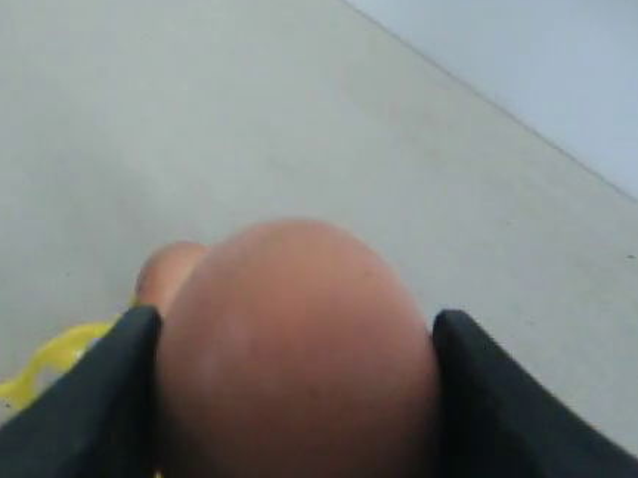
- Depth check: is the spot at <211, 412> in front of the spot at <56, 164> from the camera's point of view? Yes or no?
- Yes.
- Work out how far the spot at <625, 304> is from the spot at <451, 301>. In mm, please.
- 100 millimeters.
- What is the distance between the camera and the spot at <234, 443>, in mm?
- 88 millimeters.
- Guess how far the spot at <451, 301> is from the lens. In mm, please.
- 404 millimeters.
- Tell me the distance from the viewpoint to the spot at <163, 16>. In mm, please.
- 606 millimeters.
